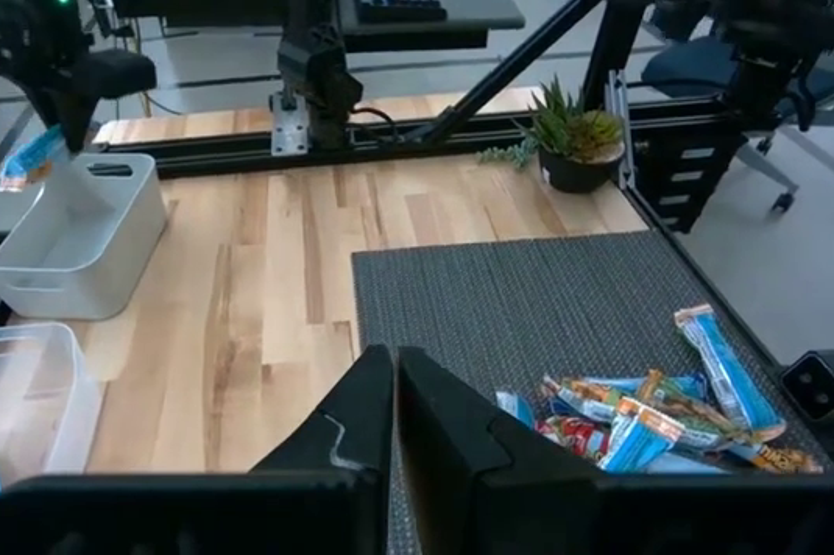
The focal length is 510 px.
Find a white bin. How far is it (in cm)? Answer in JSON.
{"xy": [63, 272], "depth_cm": 46.3}
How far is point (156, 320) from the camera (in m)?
0.520
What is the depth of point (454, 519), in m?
0.065
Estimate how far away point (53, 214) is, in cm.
60.5
